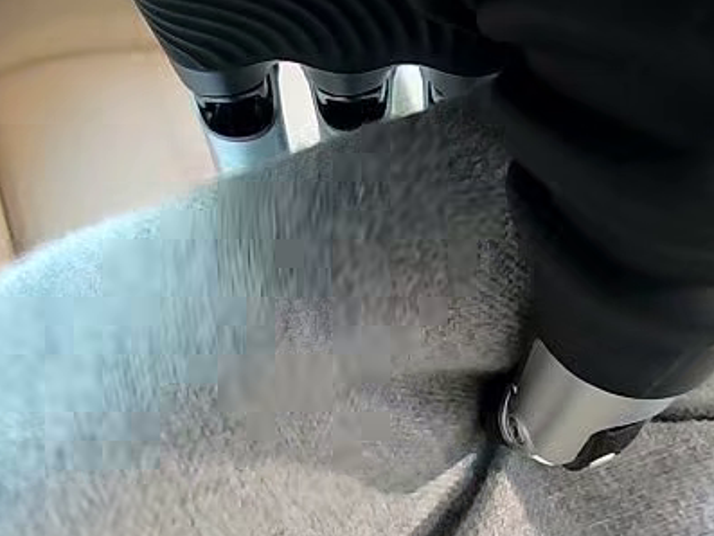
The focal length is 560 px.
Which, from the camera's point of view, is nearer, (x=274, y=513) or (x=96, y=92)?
(x=274, y=513)

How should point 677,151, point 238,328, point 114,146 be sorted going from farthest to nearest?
point 114,146, point 238,328, point 677,151

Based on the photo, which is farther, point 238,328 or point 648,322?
point 238,328

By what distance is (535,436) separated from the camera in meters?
0.083

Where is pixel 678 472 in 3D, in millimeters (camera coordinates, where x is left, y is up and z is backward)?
(-56, -35, -90)

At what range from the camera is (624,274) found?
62mm

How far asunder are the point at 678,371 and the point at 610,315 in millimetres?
14

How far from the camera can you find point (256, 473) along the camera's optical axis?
88 mm

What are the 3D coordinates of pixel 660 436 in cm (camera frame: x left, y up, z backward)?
(-5.4, -3.0, -9.3)

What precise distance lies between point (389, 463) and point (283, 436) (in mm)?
18

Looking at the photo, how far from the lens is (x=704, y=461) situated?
0.295ft

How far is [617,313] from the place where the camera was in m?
0.064

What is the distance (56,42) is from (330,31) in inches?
23.49

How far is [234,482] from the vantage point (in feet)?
0.288

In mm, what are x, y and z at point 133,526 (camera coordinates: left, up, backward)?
(37, -42, -90)

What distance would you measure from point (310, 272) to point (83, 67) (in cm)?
58.4

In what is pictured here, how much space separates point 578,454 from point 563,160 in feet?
0.152

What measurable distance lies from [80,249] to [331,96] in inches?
2.58

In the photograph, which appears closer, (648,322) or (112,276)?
(648,322)

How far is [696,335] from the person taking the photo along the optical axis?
0.201 ft

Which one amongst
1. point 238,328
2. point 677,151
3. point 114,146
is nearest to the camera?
point 677,151

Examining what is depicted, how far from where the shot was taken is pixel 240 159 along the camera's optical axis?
0.490 feet

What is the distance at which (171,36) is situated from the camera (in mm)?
106
